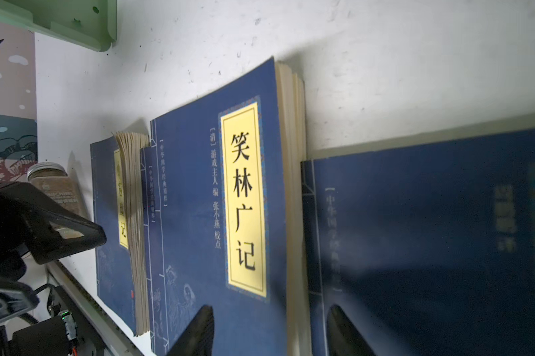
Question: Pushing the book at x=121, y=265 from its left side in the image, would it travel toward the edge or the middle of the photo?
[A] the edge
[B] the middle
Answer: [B]

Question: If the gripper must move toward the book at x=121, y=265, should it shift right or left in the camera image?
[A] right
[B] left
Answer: [B]

